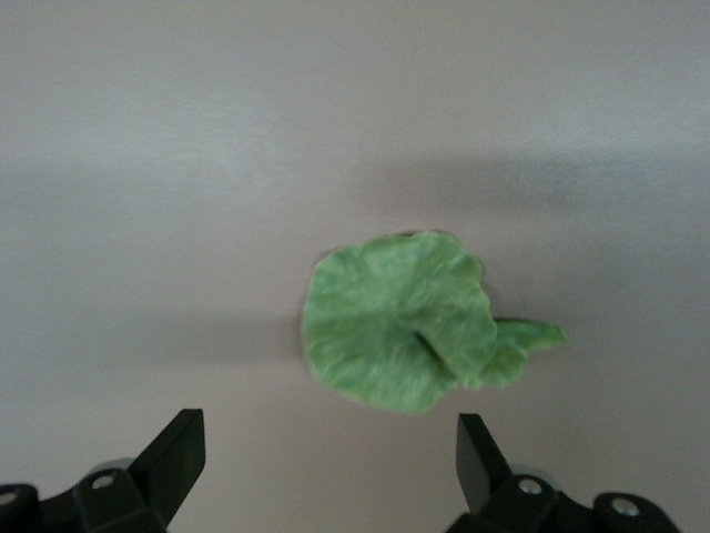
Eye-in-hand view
the lettuce at [394, 322] lateral displacement relative to the gripper (metres) ... right: 0.031
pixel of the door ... No door in this image
